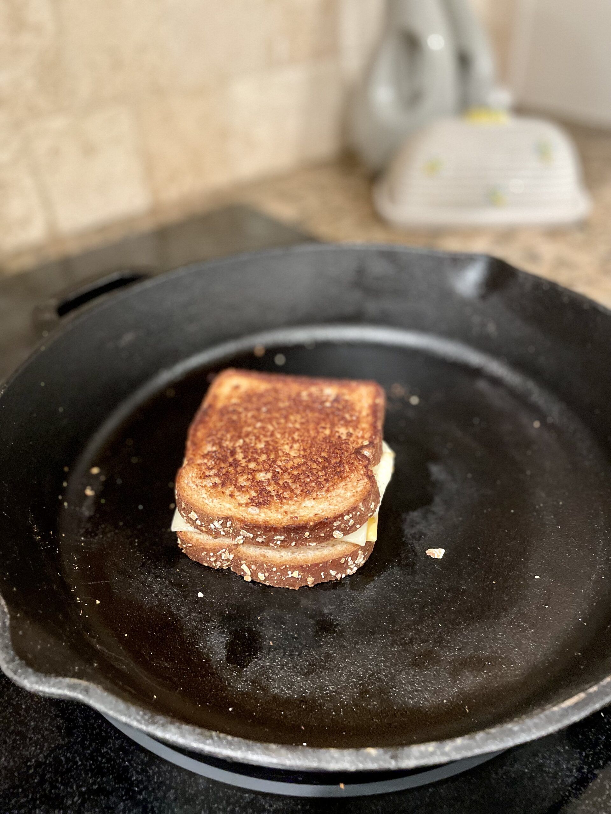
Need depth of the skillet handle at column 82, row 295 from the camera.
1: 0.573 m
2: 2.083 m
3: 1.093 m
1
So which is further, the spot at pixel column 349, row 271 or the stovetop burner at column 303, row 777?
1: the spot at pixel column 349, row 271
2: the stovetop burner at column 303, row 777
1
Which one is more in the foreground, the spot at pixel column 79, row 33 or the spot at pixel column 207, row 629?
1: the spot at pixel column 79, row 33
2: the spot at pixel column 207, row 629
2
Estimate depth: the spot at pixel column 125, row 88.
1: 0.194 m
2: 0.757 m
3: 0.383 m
2
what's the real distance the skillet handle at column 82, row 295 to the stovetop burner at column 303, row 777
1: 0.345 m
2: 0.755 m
1
